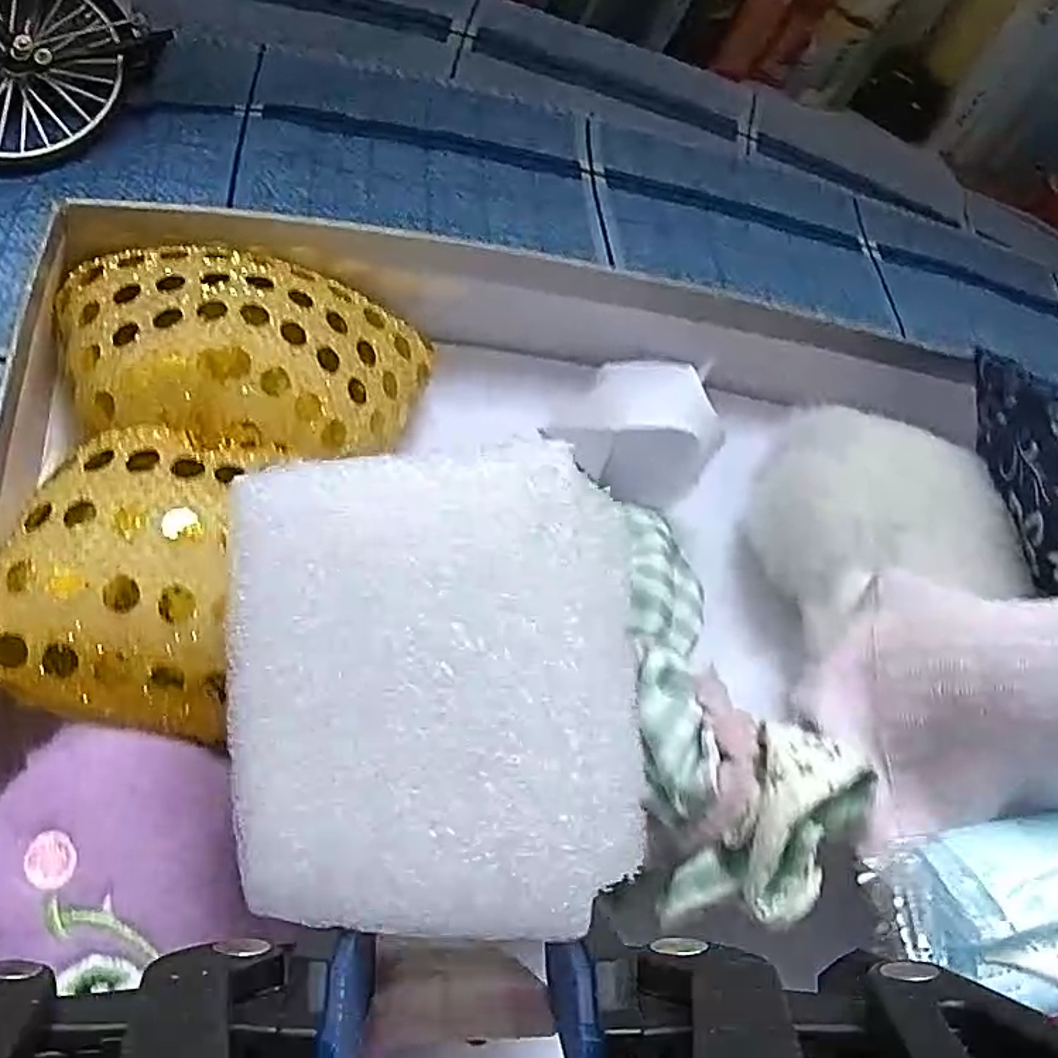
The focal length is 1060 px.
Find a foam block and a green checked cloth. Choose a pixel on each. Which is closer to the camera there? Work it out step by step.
Foam block: at (431, 619), depth ~ 13.0 cm
Green checked cloth: at (745, 791), depth ~ 17.7 cm
Compare the depths: 13.0 < 17.7
Closer: foam block
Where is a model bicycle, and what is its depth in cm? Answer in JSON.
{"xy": [7, 51], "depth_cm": 24.0}
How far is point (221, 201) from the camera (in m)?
0.259
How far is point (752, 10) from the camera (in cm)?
34.8
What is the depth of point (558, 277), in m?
0.238
